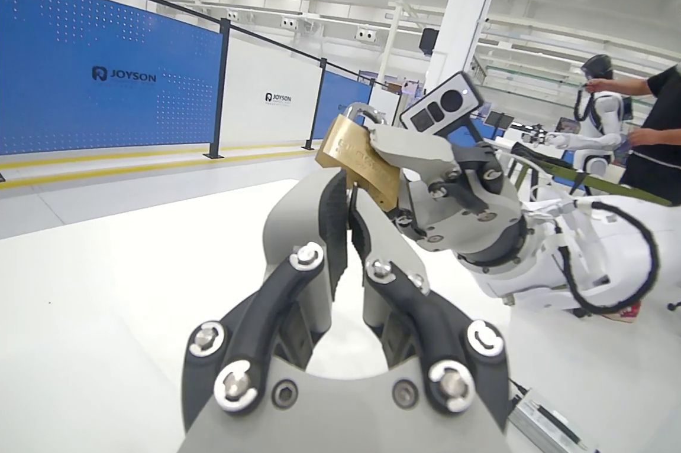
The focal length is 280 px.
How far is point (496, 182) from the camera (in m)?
0.160
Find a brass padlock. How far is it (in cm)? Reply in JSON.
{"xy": [355, 157], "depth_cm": 12.9}
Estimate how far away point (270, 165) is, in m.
2.767
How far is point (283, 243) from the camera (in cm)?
8.9
